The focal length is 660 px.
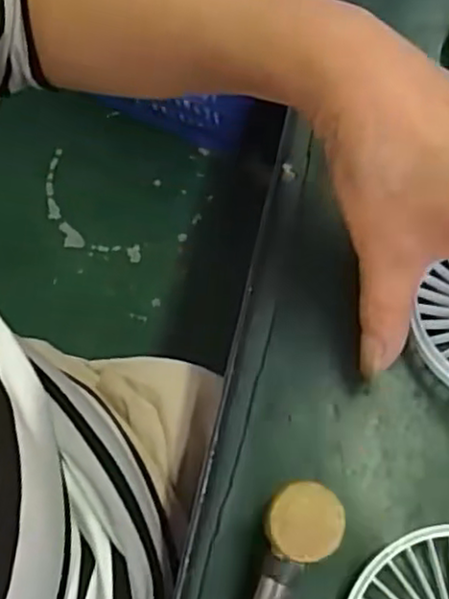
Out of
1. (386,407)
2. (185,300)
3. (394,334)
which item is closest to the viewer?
(394,334)

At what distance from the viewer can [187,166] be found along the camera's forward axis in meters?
1.159

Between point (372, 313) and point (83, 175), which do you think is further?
point (83, 175)

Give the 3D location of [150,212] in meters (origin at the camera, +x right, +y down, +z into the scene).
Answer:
(-0.126, -0.155, 1.138)

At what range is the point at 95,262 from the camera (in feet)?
3.643

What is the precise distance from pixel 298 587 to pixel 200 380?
23.8 centimetres

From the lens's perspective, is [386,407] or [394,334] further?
[386,407]

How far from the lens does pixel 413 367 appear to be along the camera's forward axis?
0.291 meters

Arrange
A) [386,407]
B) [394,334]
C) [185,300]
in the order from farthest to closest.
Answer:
[185,300] > [386,407] > [394,334]

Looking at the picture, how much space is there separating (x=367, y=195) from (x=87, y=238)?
0.938m

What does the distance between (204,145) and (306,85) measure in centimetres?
96.6

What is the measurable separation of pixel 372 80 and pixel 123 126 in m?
1.017

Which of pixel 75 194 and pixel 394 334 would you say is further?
pixel 75 194

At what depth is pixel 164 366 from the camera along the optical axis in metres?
0.500

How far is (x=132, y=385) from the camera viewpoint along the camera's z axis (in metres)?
0.486

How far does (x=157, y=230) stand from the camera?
1125 millimetres

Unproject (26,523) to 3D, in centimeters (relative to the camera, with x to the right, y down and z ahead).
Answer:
(-6.0, 6.8, 21.2)

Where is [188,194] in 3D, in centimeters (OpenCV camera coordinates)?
(-6.0, -18.8, 114.1)

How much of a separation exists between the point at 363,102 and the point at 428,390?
0.139 meters

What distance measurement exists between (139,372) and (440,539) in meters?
0.285

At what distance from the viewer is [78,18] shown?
11.57 inches

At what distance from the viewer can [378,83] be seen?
8.76 inches

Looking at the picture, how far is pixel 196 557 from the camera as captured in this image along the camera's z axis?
0.882 feet
